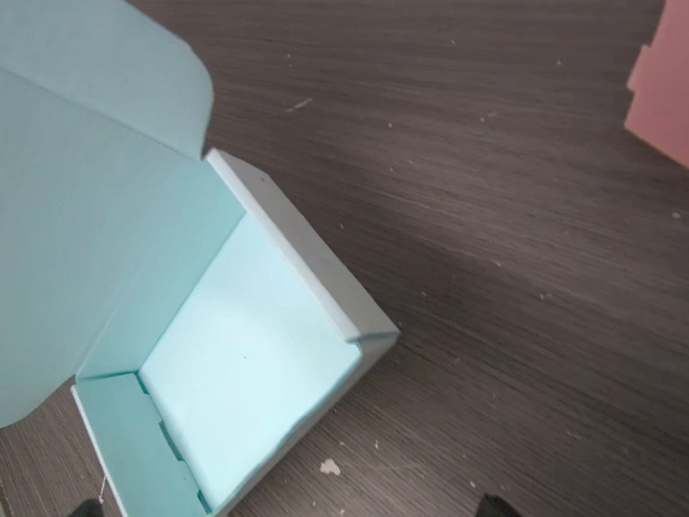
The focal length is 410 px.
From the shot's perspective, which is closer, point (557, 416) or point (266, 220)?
point (266, 220)

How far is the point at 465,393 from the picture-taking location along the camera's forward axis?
0.197m

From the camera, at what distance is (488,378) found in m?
0.196

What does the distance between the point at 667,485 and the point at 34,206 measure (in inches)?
9.89

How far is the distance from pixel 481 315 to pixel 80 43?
19.2 cm

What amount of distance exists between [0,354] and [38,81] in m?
0.121

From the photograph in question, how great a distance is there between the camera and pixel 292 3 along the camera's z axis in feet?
1.229

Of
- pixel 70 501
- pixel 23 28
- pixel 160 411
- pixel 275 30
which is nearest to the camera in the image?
pixel 23 28

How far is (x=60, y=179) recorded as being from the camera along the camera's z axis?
0.461ft

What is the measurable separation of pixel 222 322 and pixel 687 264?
0.207 m

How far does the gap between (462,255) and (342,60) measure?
179mm

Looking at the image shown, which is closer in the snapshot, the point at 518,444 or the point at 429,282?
the point at 518,444

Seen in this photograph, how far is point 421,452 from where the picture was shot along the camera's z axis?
19.4cm

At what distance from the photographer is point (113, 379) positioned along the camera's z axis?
0.222 metres

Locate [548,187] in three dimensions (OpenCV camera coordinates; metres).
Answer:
(0.099, -0.032, 0.221)

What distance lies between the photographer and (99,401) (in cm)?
21.0

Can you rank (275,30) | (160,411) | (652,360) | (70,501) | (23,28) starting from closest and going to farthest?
(23,28) → (652,360) → (160,411) → (70,501) → (275,30)

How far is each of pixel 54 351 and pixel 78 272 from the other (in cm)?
5.0

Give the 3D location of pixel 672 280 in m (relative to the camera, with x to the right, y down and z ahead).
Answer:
(0.132, 0.009, 0.186)

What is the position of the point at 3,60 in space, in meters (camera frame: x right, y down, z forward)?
(-0.100, -0.055, 0.112)

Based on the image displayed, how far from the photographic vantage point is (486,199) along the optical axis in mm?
232

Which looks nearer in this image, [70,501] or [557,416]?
[557,416]

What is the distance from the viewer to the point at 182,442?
0.215 m
